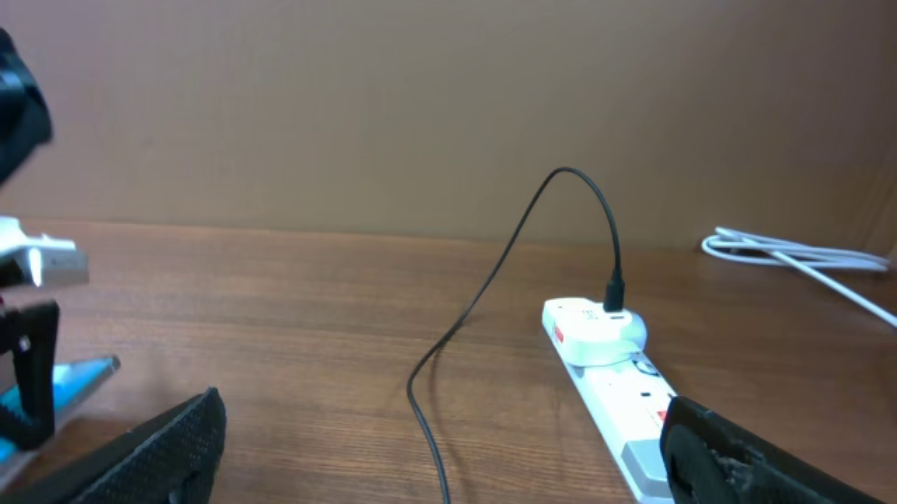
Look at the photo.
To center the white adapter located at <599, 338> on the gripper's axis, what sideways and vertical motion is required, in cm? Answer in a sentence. To line the gripper up with the white adapter located at <599, 338> in its own frame, it should move 11.7 centimetres to the right and 13.4 centimetres down.
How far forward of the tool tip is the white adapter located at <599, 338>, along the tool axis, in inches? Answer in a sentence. In the pointing direction, the distance still to close between the jaws and the white adapter located at <599, 338> is 8.6 inches.
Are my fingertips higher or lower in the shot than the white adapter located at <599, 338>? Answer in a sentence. The fingertips are lower in the shot.
